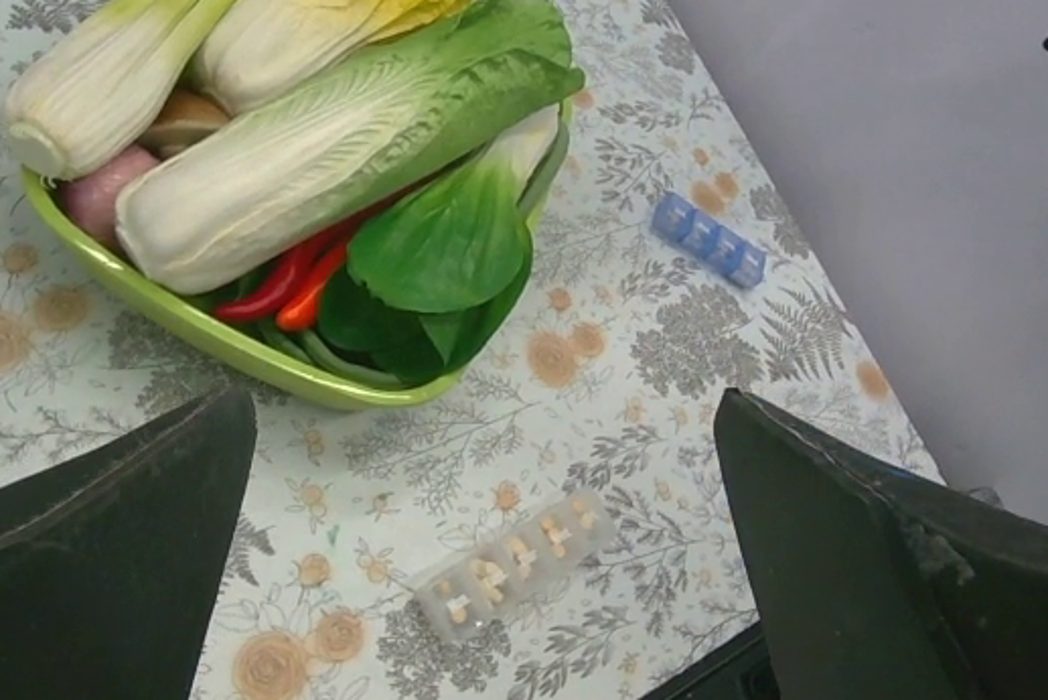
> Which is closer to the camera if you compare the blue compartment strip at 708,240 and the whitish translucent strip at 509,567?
The whitish translucent strip
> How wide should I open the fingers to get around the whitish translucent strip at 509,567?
44 mm
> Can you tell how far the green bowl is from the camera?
414 mm
